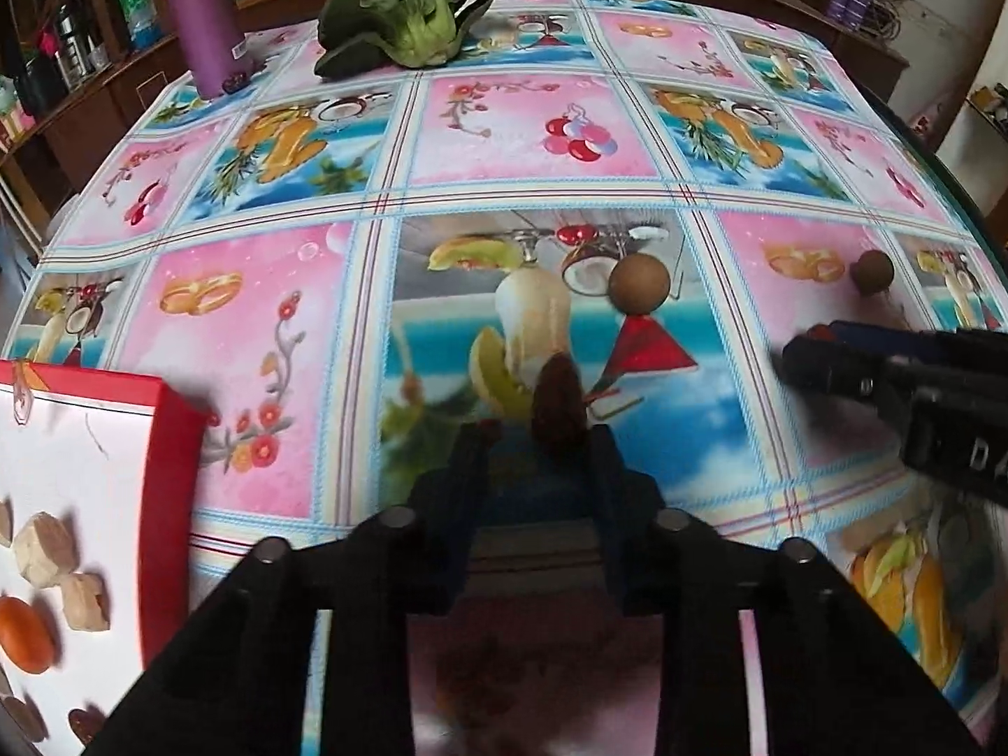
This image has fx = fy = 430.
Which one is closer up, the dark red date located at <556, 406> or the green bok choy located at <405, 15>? That would be the dark red date.
